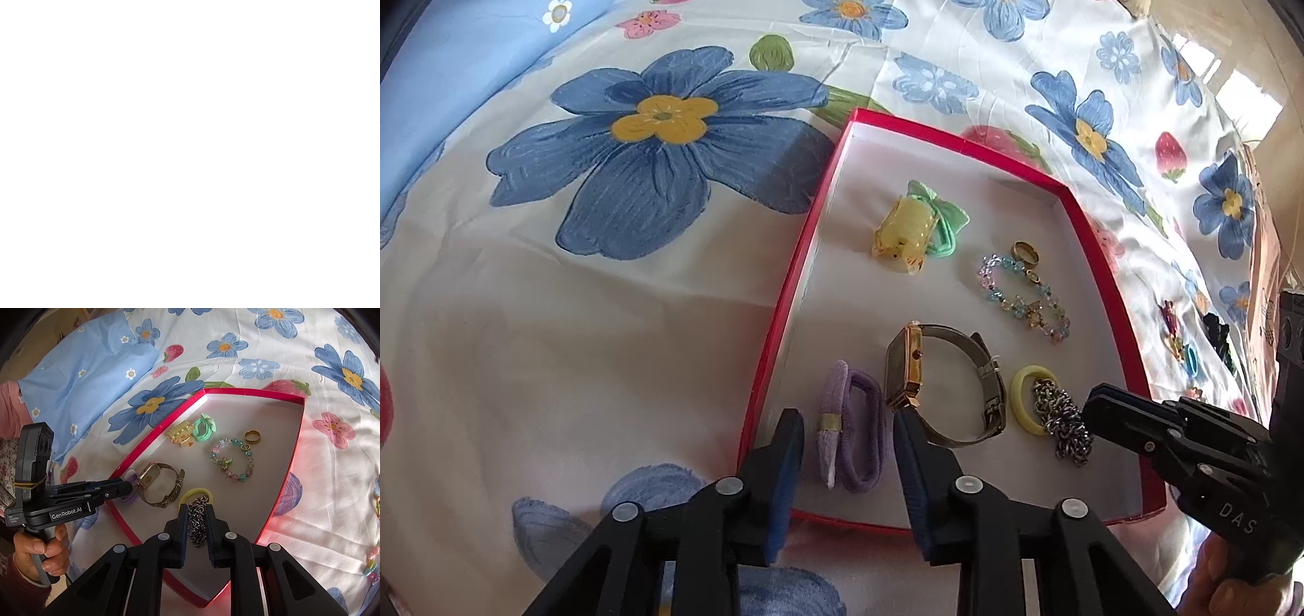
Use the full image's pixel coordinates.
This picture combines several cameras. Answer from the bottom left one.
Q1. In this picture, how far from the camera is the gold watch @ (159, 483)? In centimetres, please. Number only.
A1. 19.1

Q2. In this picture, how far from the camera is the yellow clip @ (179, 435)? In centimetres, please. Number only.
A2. 20.8

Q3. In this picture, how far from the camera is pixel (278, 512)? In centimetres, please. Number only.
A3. 11.5

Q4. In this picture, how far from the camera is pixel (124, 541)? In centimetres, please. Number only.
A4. 13.7

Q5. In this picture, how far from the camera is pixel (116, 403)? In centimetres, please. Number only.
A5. 45.8

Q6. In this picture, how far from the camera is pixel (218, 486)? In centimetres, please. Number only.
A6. 15.7

